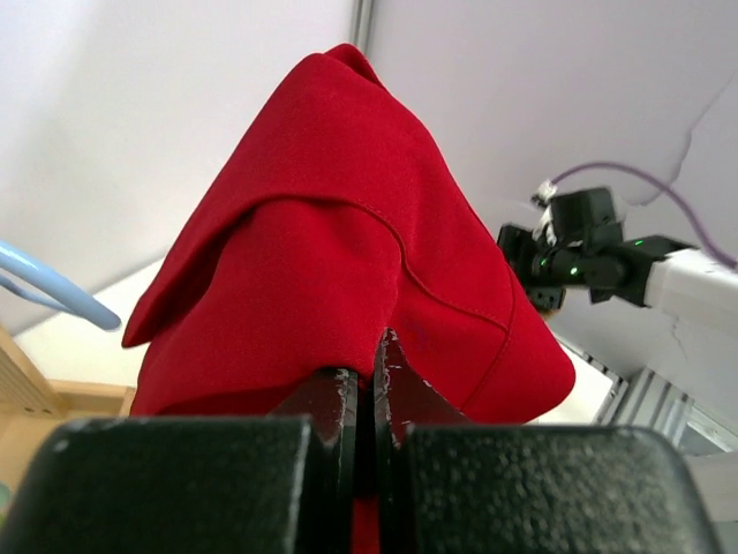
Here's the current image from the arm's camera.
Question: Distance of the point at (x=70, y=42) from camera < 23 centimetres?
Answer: no

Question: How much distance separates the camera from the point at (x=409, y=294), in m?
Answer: Depth: 0.145 metres.

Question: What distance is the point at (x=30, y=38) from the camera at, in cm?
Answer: About 46.4 centimetres.

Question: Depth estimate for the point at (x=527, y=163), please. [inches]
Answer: Somewhere near 29.7 inches.

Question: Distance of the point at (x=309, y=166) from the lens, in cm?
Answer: It's roughly 12.8 centimetres from the lens.

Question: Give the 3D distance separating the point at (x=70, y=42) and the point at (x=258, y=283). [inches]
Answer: I get 21.6 inches.

